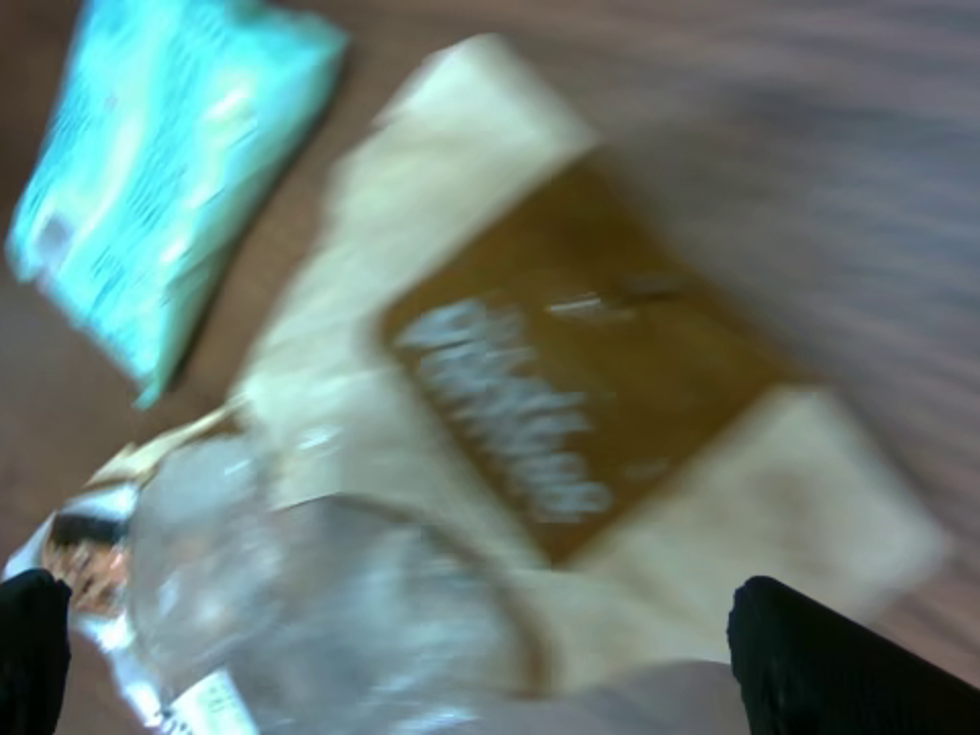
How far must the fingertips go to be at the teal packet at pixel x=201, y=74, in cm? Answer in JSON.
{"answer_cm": 14.1}
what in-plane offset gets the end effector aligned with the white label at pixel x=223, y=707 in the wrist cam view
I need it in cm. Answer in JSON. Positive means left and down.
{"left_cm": 5.5, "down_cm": 9.7}
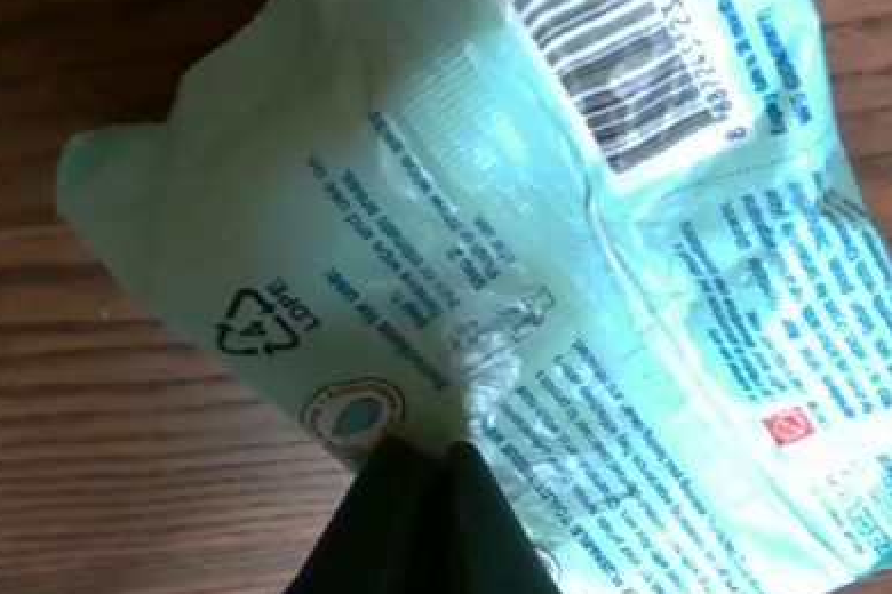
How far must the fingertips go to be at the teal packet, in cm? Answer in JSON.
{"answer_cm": 4.0}
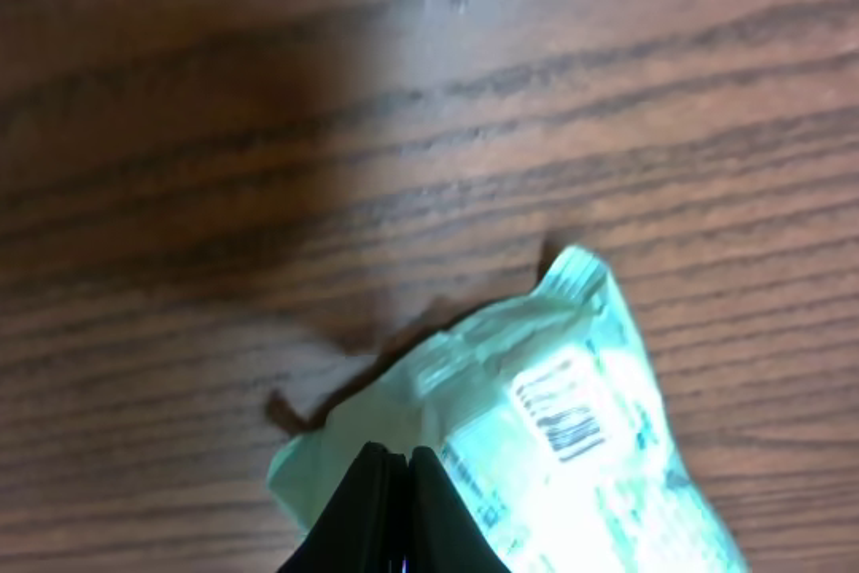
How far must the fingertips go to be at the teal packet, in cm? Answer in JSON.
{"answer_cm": 2.8}
